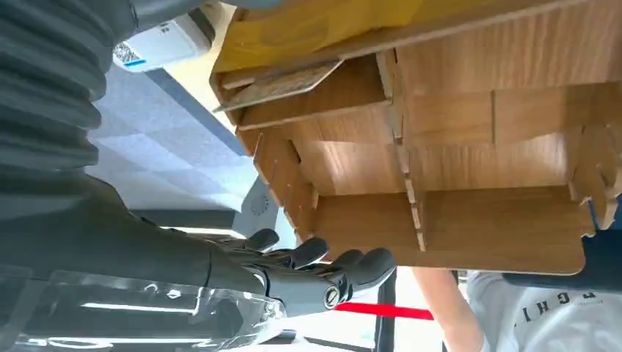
The estimated depth of pixel (582,110) from the camera is 17.5 cm.
Pixel (441,138) is at a depth of 20.8 cm.
Of pixel (411,238) and pixel (353,67), the more distant from the viewpoint is pixel (411,238).
The estimated depth of pixel (432,124) from the camera is 20.2 cm.
